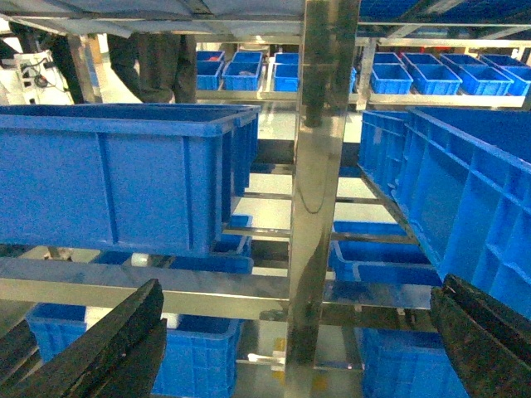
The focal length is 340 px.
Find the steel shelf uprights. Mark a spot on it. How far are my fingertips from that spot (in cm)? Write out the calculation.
Where the fingertips would meet: at (303, 283), depth ~ 10.0 cm
Steel shelf uprights: at (319, 166), depth ~ 30.3 cm
Forward = object depth - fingertip depth = 30.3 - 10.0 = 20.3 cm
Right of the fingertips ~ 3.2 cm
Down from the fingertips ~ -6.0 cm
Total distance = sqrt(forward**2 + right**2 + down**2) = sqrt(20.3**2 + 3.2**2 + (-6.0)**2) = 21.4 cm
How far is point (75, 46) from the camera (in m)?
0.964
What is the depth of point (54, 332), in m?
0.671
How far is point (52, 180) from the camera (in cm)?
42.0
